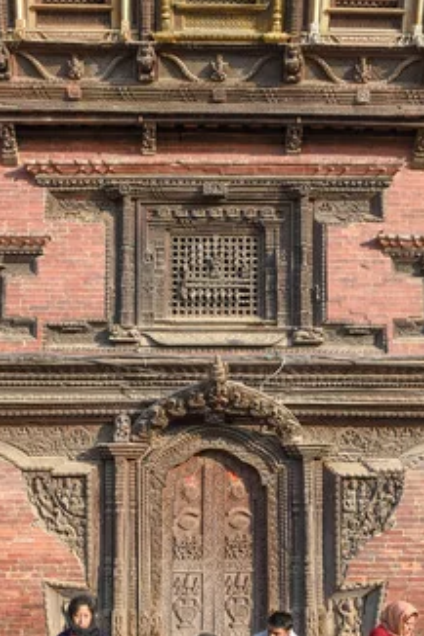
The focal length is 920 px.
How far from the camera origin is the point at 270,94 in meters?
9.95

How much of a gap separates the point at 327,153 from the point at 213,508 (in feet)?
13.2

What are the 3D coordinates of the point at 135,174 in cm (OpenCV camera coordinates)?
(-81, -152, 1004)

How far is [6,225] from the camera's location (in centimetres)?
992

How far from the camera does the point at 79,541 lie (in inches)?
366

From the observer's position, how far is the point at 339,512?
938cm

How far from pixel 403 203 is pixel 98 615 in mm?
5396

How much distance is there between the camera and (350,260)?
9917 millimetres

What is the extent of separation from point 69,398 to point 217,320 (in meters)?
1.76

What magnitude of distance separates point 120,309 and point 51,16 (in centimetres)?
316

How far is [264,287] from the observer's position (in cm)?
993

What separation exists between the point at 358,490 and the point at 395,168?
3.48 m

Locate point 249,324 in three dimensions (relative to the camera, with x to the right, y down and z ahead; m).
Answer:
(0.39, 0.08, 9.78)

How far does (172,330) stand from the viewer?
9741 mm

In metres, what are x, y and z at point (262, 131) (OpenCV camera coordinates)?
(0.54, -1.98, 10.09)

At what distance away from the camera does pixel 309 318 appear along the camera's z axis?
31.9 feet

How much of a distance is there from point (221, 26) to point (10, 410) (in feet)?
15.1

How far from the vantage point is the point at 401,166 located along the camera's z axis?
33.2 feet
